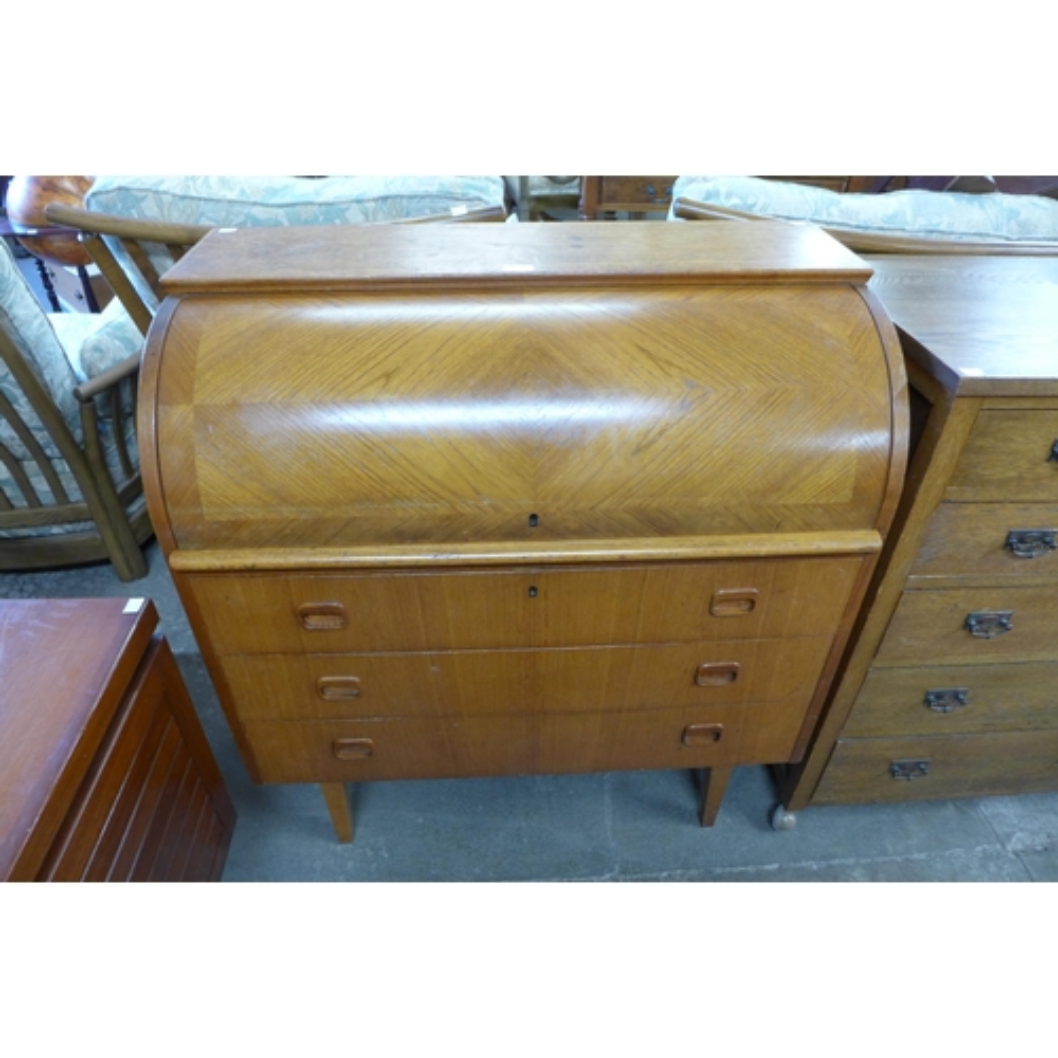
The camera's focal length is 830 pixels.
Hey, which is nearer the camera, the teak cylinder bureau at <521, 489> or the patterned fabric cushion at <288, 197>?
A) the teak cylinder bureau B) the patterned fabric cushion
-> A) the teak cylinder bureau
the teak cylinder bureau at <521, 489> broader than 38 centimeters
A) Yes B) No
-> A) Yes
In the real world, how long is the drawer front at <523, 604>?
A) 109.3 centimeters B) 78.0 centimeters
-> B) 78.0 centimeters
Please estimate the real-world length of the bureau top panel at <506, 259>, taking its longest visible dimension.
A) 84.4 centimeters B) 38.4 centimeters
-> A) 84.4 centimeters
From the camera's point of view, is the chair armrest at <125, 225> or the bureau top panel at <506, 259> farther away?
A) the chair armrest B) the bureau top panel
-> A) the chair armrest
How long is the patterned fabric cushion at <288, 197> physically?
A) 74.3 centimeters B) 38.3 centimeters C) 144.3 centimeters
-> A) 74.3 centimeters
